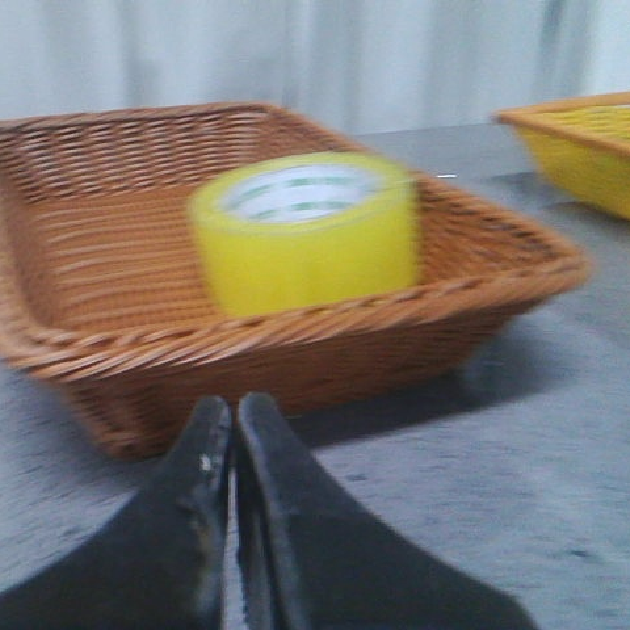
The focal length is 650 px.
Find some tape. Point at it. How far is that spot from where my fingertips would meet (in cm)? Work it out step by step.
Where the fingertips would meet: pixel (227, 472), depth ~ 11.6 cm
Tape: pixel (314, 229), depth ~ 27.8 cm
Ahead = object depth - fingertip depth = 27.8 - 11.6 = 16.2 cm
Right of the fingertips ~ 3.7 cm
Down from the fingertips ~ -5.9 cm
Straight-line distance = sqrt(ahead**2 + right**2 + down**2) = sqrt(16.2**2 + 3.7**2 + (-5.9)**2) = 17.6 cm
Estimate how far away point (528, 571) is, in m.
0.208
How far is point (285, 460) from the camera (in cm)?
8.6
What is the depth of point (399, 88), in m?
0.722
